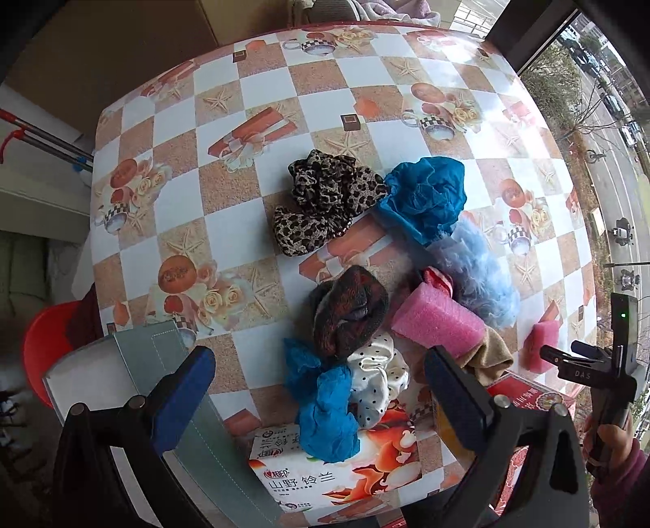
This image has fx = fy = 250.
<question>Let me check the distance from the spot at (x=265, y=93) to the spot at (x=245, y=209). I need it in cm.</question>
<answer>16.0 centimeters.</answer>
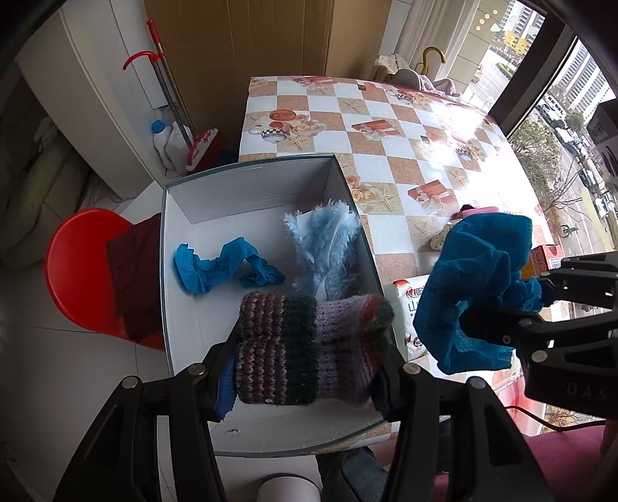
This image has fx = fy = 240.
<question>Let me check the distance from the spot at (x=325, y=270) to the spot at (x=213, y=299). I need it in cm.</question>
<answer>15.4 centimeters.</answer>
